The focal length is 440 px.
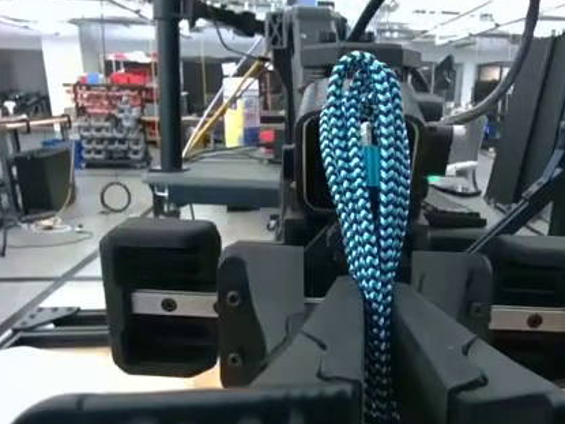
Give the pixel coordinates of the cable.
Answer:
[369,179]

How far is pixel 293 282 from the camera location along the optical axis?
0.149m

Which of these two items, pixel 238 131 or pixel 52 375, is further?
pixel 238 131

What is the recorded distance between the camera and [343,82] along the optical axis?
0.359 ft

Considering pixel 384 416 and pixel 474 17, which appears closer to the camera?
pixel 384 416

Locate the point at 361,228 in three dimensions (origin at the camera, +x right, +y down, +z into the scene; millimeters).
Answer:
(18, 4, 99)

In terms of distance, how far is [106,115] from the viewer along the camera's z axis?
196.68 inches

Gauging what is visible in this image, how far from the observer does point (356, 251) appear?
0.098m

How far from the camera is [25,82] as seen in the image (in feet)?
16.263

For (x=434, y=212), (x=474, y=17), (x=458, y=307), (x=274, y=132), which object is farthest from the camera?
(x=474, y=17)

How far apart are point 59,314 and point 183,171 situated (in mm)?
447

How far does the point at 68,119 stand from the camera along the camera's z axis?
15.521ft

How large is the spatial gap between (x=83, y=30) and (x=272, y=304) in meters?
5.498

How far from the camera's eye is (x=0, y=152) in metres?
3.852

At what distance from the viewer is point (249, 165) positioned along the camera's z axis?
3.640 feet

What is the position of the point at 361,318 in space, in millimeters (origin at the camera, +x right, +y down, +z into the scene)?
(15, 20, 83)

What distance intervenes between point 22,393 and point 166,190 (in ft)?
1.911

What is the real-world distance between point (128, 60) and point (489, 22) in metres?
3.738
